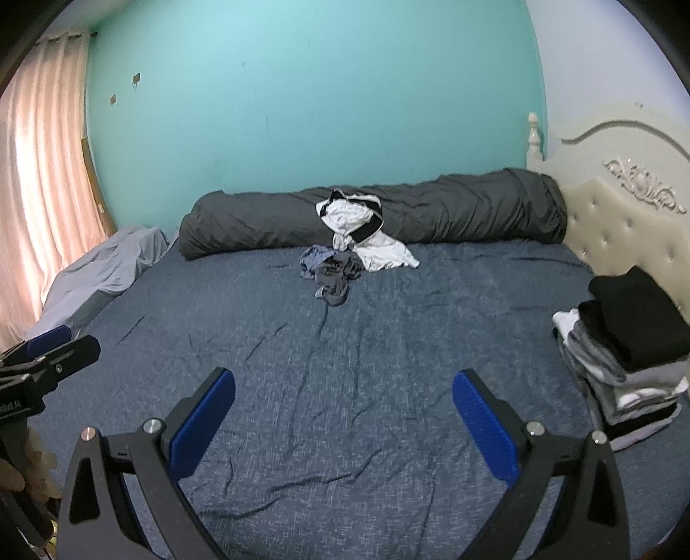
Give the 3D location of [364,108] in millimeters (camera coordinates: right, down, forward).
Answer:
(87, -839, 968)

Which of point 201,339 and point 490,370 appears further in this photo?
point 201,339

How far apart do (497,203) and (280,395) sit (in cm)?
97.1

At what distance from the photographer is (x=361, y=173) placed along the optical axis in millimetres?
1139

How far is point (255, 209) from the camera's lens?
1.046 metres

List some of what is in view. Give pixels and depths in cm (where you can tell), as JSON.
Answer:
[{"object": "dark blue sheet", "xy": [388, 345], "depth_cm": 58.5}, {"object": "crumpled grey-blue garment", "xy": [329, 272], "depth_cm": 79.1}, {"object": "pink curtain", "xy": [38, 194]}, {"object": "rolled dark grey duvet", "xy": [475, 207], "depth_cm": 88.8}, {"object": "cream headboard", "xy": [625, 224]}]

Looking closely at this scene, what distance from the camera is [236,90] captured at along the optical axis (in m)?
0.929

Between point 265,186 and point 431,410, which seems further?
point 265,186

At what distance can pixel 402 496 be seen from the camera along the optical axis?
31.3cm

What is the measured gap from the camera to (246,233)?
3.326 feet

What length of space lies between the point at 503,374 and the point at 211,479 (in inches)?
23.45

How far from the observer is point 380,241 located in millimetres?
958

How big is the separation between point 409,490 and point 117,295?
129.9 centimetres

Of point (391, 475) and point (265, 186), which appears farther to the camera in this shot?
point (265, 186)

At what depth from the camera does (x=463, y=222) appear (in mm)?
900

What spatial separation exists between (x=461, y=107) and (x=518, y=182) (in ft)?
1.424

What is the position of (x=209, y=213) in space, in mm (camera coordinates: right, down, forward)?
(-591, -365, 1018)

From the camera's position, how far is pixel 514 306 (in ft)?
2.036
